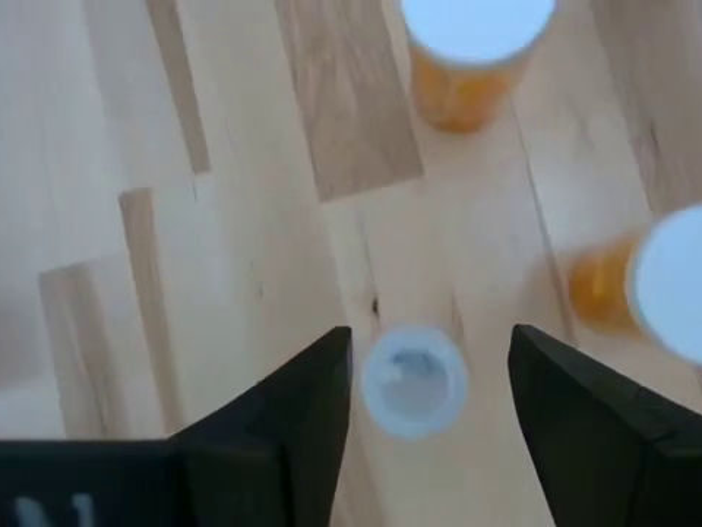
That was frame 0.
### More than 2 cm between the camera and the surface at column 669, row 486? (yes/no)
yes

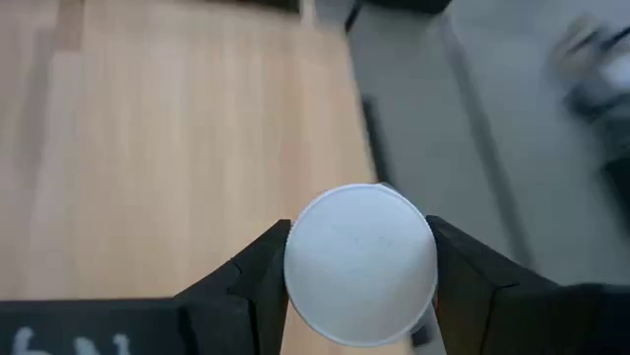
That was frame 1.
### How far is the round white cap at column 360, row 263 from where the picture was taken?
Depth: 8.9 cm.

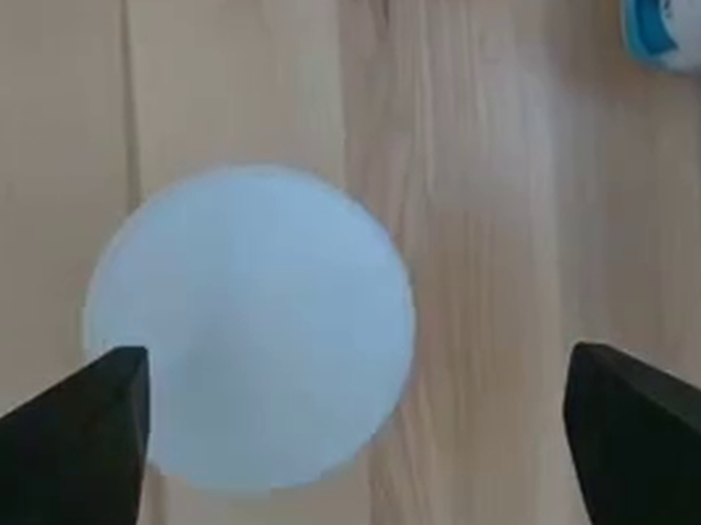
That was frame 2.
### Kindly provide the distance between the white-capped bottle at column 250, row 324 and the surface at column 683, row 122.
That's roughly 12.0 cm.

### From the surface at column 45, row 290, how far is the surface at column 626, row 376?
~12.4 cm

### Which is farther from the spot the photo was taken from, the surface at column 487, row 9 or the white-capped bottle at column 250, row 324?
That would be the surface at column 487, row 9.

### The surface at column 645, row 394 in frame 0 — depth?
6.8 cm from the camera.

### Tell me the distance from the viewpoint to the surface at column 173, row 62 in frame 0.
22.3 cm or so.

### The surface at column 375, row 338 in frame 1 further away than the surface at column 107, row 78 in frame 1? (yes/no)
no

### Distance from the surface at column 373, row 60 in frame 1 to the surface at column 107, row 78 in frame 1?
It comes to 152.6 cm.

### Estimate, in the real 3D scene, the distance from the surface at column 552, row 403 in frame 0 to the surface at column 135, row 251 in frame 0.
approx 19.3 cm

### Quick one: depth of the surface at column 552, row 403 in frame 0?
It's about 8.0 cm away.

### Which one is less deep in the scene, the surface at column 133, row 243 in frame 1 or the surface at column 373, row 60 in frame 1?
The surface at column 133, row 243 in frame 1 is nearer.

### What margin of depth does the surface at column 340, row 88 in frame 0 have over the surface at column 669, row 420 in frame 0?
The gap is 15.1 cm.

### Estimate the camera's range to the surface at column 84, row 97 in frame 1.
It's 19.5 cm away.

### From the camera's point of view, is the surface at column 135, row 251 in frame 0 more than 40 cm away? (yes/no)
no

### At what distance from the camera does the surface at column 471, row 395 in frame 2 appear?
The surface at column 471, row 395 in frame 2 sits about 18.8 cm away.

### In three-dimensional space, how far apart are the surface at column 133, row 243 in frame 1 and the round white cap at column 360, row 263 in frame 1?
I get 14.8 cm.

